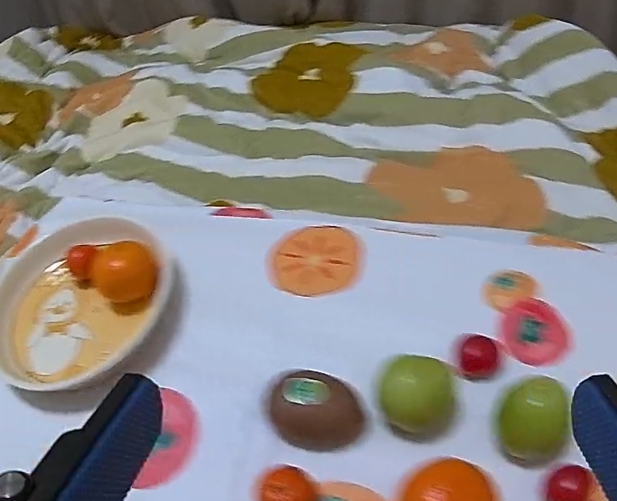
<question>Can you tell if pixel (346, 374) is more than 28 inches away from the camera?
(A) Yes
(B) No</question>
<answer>B</answer>
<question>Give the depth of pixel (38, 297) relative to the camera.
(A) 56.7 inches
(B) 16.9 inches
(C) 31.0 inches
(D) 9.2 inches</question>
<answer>B</answer>
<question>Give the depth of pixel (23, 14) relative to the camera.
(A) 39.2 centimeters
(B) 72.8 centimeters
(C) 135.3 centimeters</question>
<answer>C</answer>
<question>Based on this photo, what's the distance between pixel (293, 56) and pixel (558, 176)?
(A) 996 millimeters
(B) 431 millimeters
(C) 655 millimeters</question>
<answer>C</answer>
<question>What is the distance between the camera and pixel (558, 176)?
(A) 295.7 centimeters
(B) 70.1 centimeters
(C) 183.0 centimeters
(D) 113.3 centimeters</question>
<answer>B</answer>
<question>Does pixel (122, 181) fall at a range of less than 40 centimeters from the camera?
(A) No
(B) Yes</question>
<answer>A</answer>
